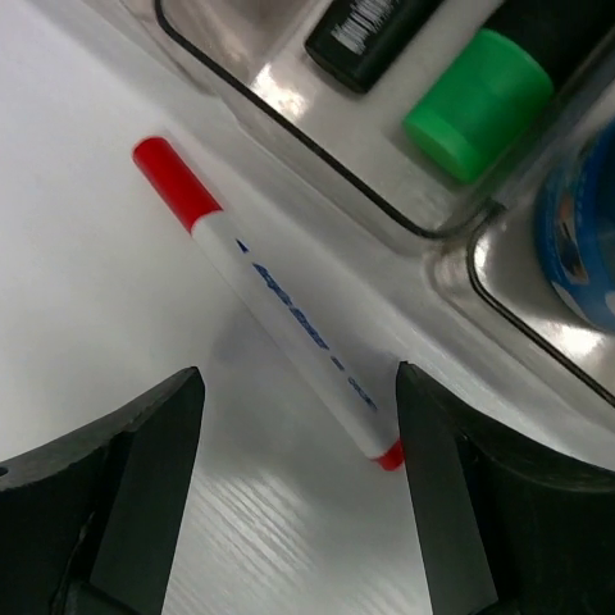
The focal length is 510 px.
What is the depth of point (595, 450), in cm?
14.8
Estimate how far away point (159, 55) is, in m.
0.157
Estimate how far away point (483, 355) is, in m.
0.151
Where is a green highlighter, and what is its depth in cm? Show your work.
Position in the image: (502, 80)
Endpoints: (478, 33), (552, 96)
Size in pixels = sqrt((552 - 478)^2 + (96 - 33)^2) = 97 px
Actual size ≈ 2.6 cm
Distance from the camera = focal length * actual size / size in pixels = 510 * 2.6 / 97 = 13.7 cm
